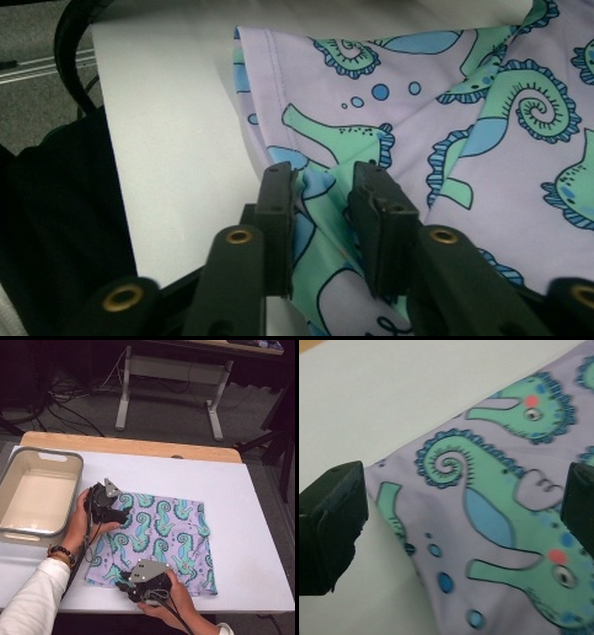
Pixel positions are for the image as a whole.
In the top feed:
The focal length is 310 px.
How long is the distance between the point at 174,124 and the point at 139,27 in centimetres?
7.2

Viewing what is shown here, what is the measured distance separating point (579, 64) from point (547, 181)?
7.1 cm

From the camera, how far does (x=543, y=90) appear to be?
139mm

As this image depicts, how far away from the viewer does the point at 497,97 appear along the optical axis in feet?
0.437

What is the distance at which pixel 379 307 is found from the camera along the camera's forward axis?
78 millimetres

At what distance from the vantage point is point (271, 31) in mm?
137

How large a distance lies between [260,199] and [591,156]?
0.451 feet

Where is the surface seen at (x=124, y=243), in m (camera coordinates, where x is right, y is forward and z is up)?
(-0.110, 0.195, -0.048)

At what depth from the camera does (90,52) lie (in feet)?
3.674

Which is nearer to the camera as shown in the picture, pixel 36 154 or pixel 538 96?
pixel 538 96

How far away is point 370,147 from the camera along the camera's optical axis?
12.6 centimetres

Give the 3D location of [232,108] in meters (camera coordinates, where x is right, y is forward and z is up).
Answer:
(-0.029, 0.136, 0.027)

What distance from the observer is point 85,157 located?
8.46 inches

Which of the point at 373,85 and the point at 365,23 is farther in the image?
the point at 365,23

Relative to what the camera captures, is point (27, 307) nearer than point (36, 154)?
Yes

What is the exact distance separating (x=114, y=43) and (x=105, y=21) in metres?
0.020

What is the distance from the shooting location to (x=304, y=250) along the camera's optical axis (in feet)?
0.277
